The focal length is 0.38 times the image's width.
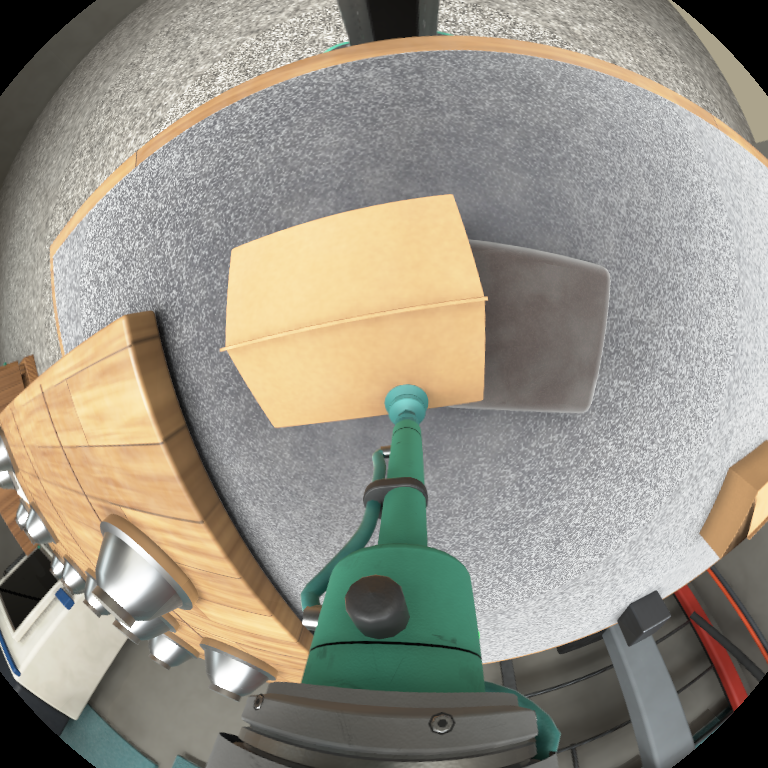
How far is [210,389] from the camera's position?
0.33 m

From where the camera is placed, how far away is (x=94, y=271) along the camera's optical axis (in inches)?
11.62

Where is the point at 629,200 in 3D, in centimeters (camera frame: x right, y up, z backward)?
(30.3, 22.7, -21.2)

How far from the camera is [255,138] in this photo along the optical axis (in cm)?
23.3

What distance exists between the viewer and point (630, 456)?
31.2 cm

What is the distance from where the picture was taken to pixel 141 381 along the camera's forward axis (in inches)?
10.53

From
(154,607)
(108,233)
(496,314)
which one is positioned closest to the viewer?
(496,314)

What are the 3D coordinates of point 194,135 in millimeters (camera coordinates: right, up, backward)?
(-259, 339, -228)

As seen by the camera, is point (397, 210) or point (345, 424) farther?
point (345, 424)

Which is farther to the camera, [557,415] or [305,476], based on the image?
[305,476]

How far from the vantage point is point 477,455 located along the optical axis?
1.076 ft

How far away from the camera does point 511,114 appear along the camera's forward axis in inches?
7.96

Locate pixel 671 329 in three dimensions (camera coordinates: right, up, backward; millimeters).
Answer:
(395, 75, -252)

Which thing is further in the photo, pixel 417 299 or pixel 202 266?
pixel 202 266

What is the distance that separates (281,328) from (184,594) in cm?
60.1

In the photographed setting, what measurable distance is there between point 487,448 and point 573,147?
15.18 inches

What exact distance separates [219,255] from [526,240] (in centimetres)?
34.5

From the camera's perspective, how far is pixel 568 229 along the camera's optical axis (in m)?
0.24

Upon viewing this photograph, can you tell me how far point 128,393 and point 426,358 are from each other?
14.51 inches

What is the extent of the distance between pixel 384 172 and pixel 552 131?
21.2cm

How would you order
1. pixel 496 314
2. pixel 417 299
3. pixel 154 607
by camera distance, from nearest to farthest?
pixel 417 299 → pixel 496 314 → pixel 154 607

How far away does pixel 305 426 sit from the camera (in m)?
0.34

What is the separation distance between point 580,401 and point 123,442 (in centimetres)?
60.6
